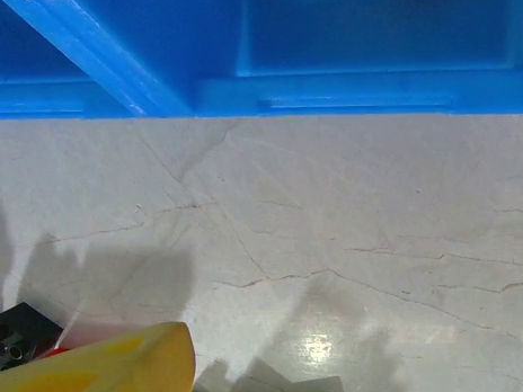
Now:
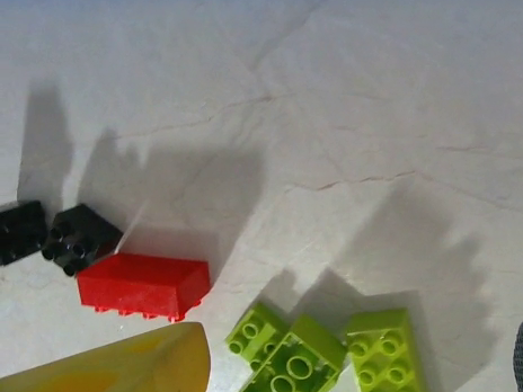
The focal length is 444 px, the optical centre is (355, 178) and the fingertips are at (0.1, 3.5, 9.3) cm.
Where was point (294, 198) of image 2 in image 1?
[222, 295]
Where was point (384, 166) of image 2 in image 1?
[301, 265]
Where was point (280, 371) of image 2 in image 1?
out of view
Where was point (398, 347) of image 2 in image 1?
out of view
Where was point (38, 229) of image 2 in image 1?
out of view
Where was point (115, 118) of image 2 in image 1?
[53, 223]
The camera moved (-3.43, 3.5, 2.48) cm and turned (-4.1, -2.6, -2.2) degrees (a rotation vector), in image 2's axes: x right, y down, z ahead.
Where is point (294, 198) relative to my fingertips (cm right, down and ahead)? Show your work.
In image 1: (222, 295)
Lens distortion: small
With the camera's turn undone = (222, 295) rotated by (4.1, 2.6, 2.2) degrees = (242, 256)
Shift in y = 256 - 198 = 58 px
Pixels from centre = 256 - 178 = 78 px
Depth = (focal length * move down - pixels from centre * move ahead) / shift = (444 * 3.5 - 78 * 2.48) / 58 = (1554 - 193.44) / 58 = 1360.56 / 58 = 23.5 cm
Right of the camera = (x - centre x) * depth / focal length = (294 - 355) * 23.5 / 444 = -3.2 cm
Down from the camera = (y - centre y) * depth / focal length = (198 - 178) * 23.5 / 444 = 1.1 cm
Offset = (right, down, depth) - fingertips = (-3.2, 1.1, 23.5) - (0.1, 3.5, 9.3) = (-3.3, -2.4, 14.2) cm
Would closing now pinch that exact spot? no
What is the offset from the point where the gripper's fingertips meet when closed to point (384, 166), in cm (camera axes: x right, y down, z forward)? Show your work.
In image 1: (301, 265)
Lens distortion: small
With the camera's turn undone = (301, 265) rotated by (4.1, 2.6, 2.2) degrees = (319, 230)
Shift in x = 319 - 384 = -65 px
Pixels from centre = 319 - 355 = -36 px
Depth = (focal length * move right - pixels from centre * move ahead) / shift = (444 * (-3.43) - (-36) * 2.48) / (-65) = (-1522.92 - (-89.28)) / (-65) = -1433.64 / (-65) = 22.1 cm
Right of the camera = (x - centre x) * depth / focal length = (384 - 355) * 22.1 / 444 = 1.4 cm
Down from the camera = (y - centre y) * depth / focal length = (166 - 178) * 22.1 / 444 = -0.6 cm
Offset = (right, down, depth) - fingertips = (1.4, -0.6, 22.1) - (0.1, 3.5, 9.3) = (1.3, -4.1, 12.8) cm
Would closing now pinch that exact spot? no
